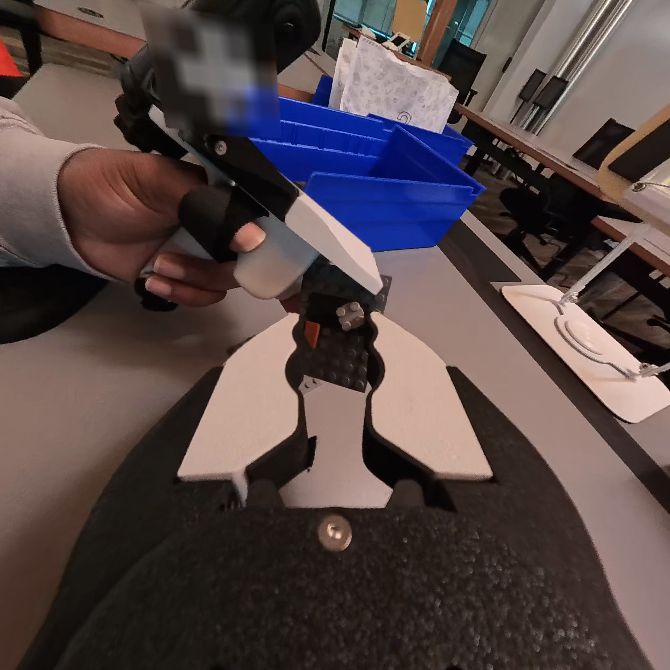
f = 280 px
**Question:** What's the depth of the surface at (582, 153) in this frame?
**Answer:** The depth of the surface at (582, 153) is 199.1cm.

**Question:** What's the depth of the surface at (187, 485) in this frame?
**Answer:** The depth of the surface at (187, 485) is 6.0cm.

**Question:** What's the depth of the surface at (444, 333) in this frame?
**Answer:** The depth of the surface at (444, 333) is 32.4cm.

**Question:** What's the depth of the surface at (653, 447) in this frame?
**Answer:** The depth of the surface at (653, 447) is 30.6cm.

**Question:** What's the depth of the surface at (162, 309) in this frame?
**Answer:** The depth of the surface at (162, 309) is 18.1cm.

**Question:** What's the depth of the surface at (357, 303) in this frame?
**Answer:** The depth of the surface at (357, 303) is 14.1cm.

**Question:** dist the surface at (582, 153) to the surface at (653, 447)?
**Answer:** The straight-line distance between the surface at (582, 153) and the surface at (653, 447) is 260.6cm.

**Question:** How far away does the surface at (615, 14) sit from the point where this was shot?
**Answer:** Measured from the camera, the surface at (615, 14) is 317.3cm away.

